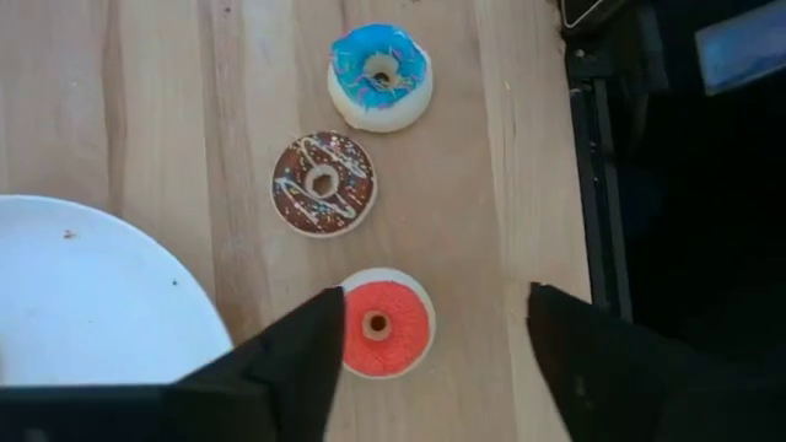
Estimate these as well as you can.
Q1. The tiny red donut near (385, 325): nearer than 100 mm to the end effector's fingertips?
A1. Yes

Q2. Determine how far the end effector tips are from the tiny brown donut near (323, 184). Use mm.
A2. 93 mm

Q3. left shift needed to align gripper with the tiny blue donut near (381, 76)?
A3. Yes

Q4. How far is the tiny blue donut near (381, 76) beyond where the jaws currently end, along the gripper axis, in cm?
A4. 10.1 cm

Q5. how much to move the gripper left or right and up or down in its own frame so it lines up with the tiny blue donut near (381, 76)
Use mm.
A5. Left by 17 mm, up by 57 mm

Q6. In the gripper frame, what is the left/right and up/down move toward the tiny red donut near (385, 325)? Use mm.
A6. Left by 15 mm, down by 47 mm

